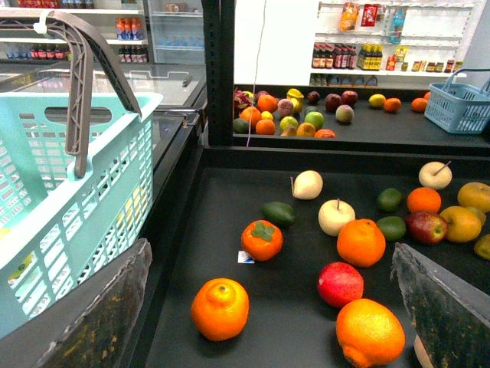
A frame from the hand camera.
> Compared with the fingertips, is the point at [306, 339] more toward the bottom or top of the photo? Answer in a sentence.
The point at [306, 339] is closer to the bottom edge than the fingertips.
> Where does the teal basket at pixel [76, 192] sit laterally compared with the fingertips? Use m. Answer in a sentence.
The horizontal offset in the image from the tool tip to the teal basket at pixel [76, 192] is 0.140 metres to the left.
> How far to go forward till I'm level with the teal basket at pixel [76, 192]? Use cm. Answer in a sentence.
Looking down the gripper's axis, the fingertips are behind the teal basket at pixel [76, 192] by 12.6 centimetres.
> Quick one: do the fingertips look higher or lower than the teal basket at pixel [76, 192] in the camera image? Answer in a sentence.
The fingertips are lower in the camera image.
